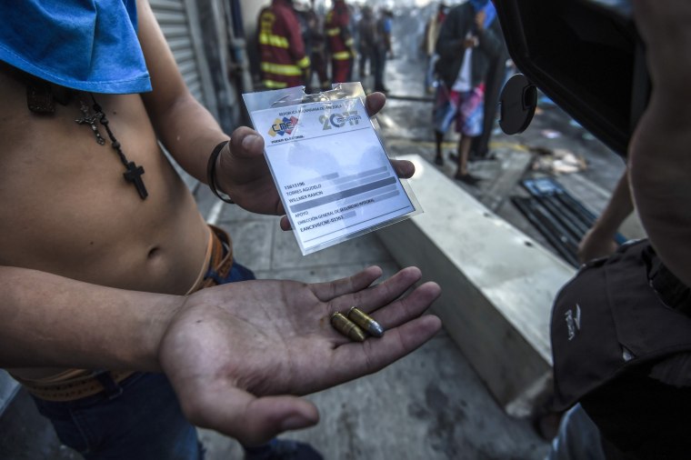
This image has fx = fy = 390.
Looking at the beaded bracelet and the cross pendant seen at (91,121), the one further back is the beaded bracelet.
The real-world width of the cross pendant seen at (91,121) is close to 2.1 centimeters.
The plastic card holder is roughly 11.1 centimeters across.
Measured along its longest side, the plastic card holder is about 15.7 centimeters.
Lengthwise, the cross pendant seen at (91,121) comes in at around 4.3 centimeters.
